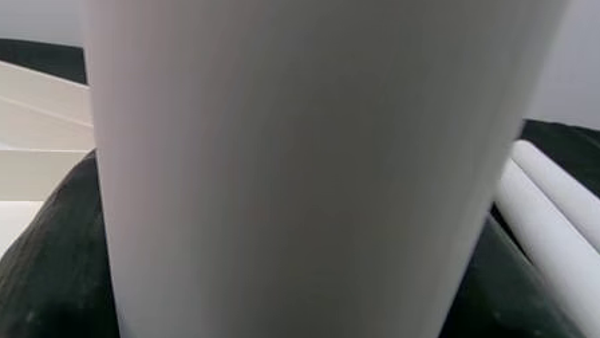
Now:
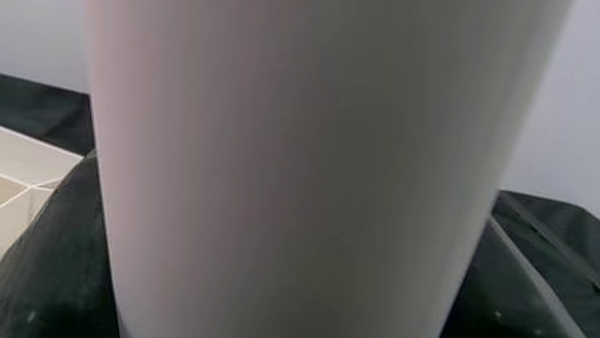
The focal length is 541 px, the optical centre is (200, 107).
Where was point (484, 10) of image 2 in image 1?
out of view
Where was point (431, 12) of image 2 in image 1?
out of view
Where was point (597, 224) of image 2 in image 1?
out of view
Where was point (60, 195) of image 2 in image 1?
on the gripper
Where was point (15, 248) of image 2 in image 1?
on the gripper
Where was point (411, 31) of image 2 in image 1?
out of view
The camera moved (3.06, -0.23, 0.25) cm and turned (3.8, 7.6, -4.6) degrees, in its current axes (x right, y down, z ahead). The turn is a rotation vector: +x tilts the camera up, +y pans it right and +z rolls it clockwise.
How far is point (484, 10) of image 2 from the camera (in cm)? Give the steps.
Match in image 1: out of view, so can't triangulate
Depth: about 4.7 cm
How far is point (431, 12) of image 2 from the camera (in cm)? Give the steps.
Match in image 1: out of view, so can't triangulate
Depth: about 4.6 cm
